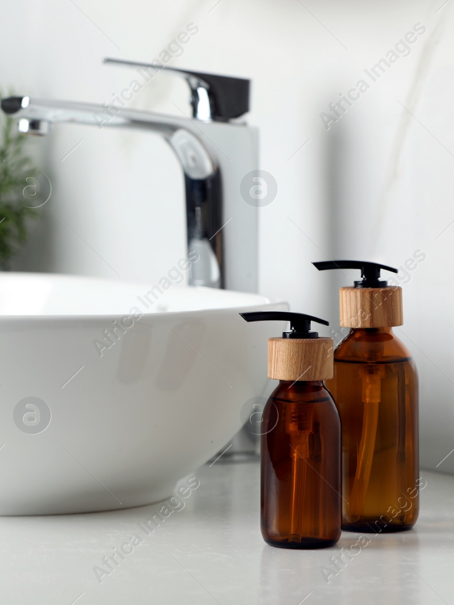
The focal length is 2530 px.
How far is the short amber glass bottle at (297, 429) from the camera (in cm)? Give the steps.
Endpoints: (285, 312), (308, 548)
Real span: about 13.3 cm
Apparent span = sqrt((308 - 285)^2 + (548 - 312)^2) = 237 px
Depth = focal length * real span / apparent span = 2530 * 13.3 / 237 = 142.0 cm
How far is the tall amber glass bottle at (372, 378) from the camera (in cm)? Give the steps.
Endpoints: (360, 261), (386, 531)
Real span: about 15.7 cm
Apparent span = sqrt((386 - 360)^2 + (531 - 261)^2) = 271 px
Depth = focal length * real span / apparent span = 2530 * 15.7 / 271 = 146.6 cm
